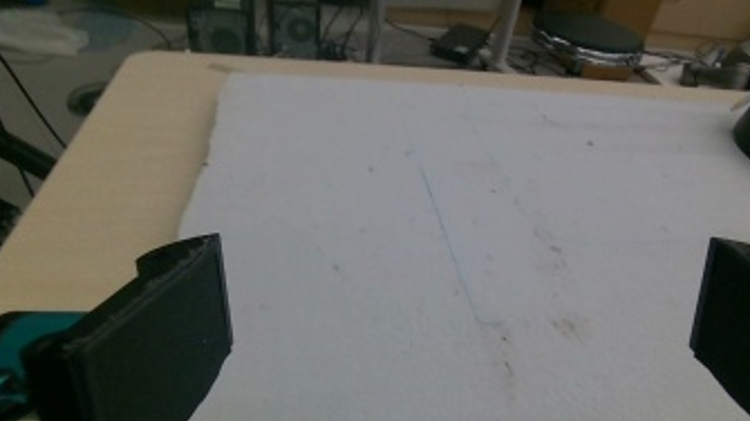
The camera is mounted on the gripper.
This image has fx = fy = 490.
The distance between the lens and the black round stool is 1283 millimetres.
